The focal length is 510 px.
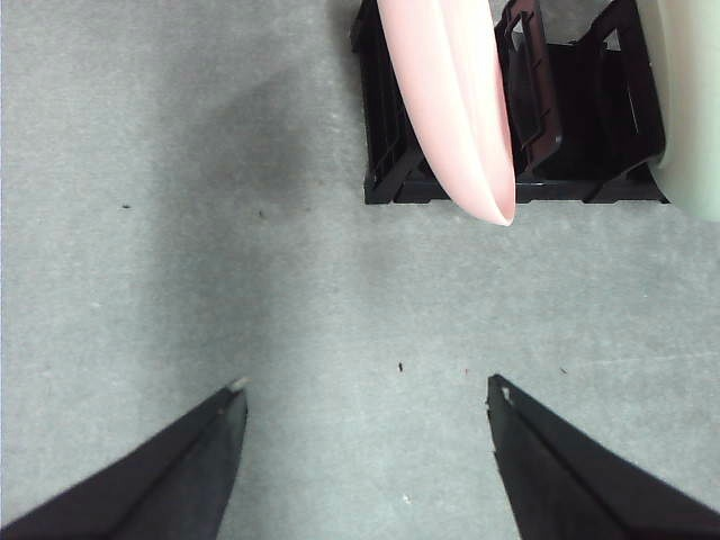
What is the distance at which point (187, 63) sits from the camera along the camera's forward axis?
0.315 m

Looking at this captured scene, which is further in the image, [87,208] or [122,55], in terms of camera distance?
[122,55]

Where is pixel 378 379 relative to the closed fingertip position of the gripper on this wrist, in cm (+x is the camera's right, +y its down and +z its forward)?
(0.5, 3.5, 18.0)

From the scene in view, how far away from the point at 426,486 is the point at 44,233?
0.254 meters

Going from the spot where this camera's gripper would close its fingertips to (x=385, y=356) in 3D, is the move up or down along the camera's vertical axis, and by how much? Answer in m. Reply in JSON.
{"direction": "down", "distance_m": 0.022}

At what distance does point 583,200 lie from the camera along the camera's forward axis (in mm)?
367

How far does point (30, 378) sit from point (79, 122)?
143mm

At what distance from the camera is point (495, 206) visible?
0.231 metres

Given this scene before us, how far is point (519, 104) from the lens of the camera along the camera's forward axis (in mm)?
337

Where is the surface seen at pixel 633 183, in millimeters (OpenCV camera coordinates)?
(179, -59, 347)

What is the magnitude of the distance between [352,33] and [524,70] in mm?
116

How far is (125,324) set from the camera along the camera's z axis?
0.902 ft

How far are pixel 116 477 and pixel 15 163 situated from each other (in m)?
0.264

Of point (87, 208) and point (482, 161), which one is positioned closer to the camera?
point (482, 161)

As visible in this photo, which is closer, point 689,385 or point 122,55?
point 122,55

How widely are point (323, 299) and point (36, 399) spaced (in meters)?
0.155

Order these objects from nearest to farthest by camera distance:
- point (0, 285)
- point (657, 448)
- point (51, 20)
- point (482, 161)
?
point (482, 161), point (0, 285), point (51, 20), point (657, 448)

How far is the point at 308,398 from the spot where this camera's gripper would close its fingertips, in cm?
17.7

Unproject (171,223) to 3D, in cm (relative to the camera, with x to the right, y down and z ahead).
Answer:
(-11.2, -2.7, 29.2)

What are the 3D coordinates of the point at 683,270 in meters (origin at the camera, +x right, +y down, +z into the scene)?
(0.230, 0.000, 0.375)

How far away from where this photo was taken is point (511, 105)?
0.343m

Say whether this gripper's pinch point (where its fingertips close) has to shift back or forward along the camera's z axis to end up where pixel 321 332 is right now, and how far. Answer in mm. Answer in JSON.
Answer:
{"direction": "forward", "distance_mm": 177}

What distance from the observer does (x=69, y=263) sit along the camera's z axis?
274 mm

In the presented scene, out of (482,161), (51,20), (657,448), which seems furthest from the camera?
(657,448)

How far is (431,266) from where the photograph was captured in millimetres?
327

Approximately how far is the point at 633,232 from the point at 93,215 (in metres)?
0.355

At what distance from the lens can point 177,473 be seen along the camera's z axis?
8.7 cm
